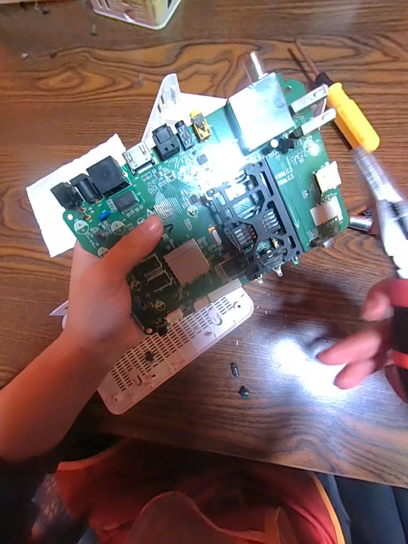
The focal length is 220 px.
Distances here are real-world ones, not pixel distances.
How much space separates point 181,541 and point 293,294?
30.6 centimetres

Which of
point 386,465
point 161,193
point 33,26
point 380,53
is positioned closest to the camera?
point 161,193

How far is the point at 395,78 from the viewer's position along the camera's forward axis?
0.818 feet

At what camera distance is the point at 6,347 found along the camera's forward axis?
26.4 cm

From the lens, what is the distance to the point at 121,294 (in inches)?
5.49

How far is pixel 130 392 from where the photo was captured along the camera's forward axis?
0.746 ft

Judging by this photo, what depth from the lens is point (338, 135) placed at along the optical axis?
24.5cm

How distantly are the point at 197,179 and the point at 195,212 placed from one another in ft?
0.066

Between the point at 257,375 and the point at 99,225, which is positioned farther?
the point at 257,375

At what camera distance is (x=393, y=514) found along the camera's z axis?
0.355m

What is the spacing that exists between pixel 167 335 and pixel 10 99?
37.9 centimetres

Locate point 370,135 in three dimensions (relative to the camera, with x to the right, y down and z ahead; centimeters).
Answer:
(16.8, -13.7, 22.6)

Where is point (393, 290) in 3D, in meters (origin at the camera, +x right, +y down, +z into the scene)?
(0.095, 0.009, 0.112)

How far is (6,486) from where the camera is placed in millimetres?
206

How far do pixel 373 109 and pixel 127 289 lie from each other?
1.050ft

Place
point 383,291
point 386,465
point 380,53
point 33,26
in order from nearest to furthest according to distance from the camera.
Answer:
point 383,291, point 386,465, point 380,53, point 33,26

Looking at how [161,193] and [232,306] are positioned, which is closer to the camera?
[161,193]

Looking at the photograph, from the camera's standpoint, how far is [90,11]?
0.309 metres

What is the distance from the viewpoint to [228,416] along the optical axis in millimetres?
217

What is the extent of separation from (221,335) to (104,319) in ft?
0.409

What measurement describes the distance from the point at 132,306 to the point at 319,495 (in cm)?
41.8

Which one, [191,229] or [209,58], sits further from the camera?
[209,58]

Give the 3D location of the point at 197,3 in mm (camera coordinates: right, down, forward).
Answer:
(-8, -351, 293)
